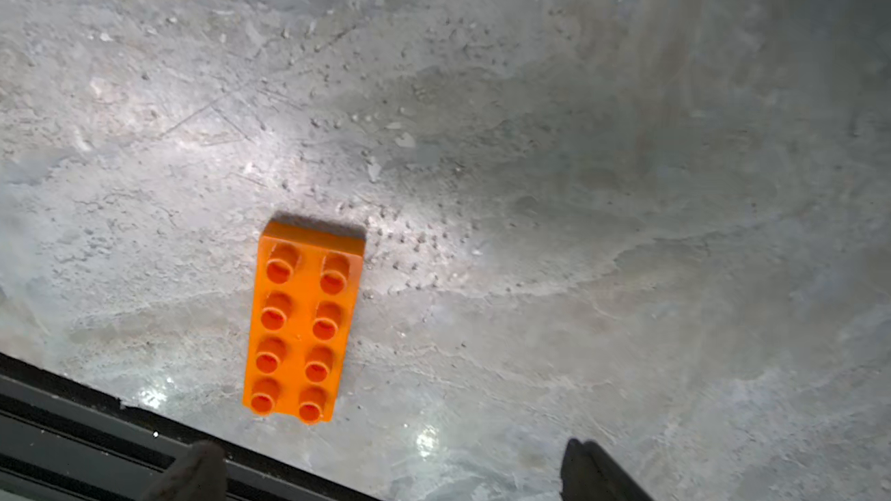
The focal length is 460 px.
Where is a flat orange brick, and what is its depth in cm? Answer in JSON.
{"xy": [301, 323], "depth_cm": 14.8}
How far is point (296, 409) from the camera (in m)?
0.155
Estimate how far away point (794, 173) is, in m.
0.140
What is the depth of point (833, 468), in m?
0.188
